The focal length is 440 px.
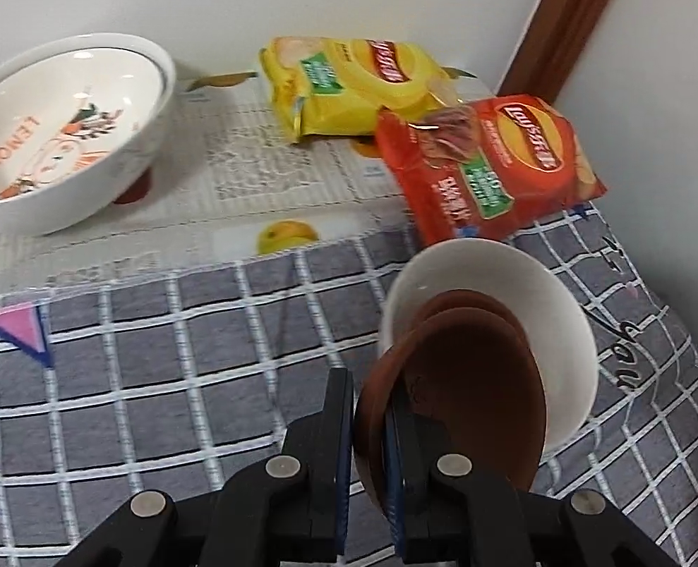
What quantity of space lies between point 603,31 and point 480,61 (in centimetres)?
17.0

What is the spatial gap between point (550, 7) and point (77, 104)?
0.529m

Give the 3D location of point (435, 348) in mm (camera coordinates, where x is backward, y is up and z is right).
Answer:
(-131, -20, 26)

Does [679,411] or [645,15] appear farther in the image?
[645,15]

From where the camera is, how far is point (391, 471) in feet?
0.279

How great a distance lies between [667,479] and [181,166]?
434 millimetres

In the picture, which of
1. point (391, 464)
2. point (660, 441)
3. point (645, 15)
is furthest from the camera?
point (645, 15)

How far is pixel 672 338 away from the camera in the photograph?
285 mm

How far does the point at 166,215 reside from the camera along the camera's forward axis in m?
0.276

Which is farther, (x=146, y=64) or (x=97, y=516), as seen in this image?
(x=146, y=64)

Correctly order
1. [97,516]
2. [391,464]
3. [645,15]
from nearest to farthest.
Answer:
[391,464], [97,516], [645,15]

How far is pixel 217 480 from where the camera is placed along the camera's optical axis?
7.73 inches

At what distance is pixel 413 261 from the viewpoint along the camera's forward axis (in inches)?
8.64

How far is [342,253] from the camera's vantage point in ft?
0.909

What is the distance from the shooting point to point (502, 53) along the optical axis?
0.488 meters

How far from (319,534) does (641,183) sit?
532 millimetres

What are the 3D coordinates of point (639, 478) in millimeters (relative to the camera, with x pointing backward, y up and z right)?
(-230, -138, 200)

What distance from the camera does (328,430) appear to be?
3.62 inches

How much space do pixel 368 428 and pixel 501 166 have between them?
0.798ft

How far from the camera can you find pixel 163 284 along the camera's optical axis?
24.0cm

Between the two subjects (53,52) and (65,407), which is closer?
(65,407)

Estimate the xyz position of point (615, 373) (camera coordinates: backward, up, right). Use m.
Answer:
(-0.262, -0.065, 0.188)

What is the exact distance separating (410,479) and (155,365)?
18.5 cm
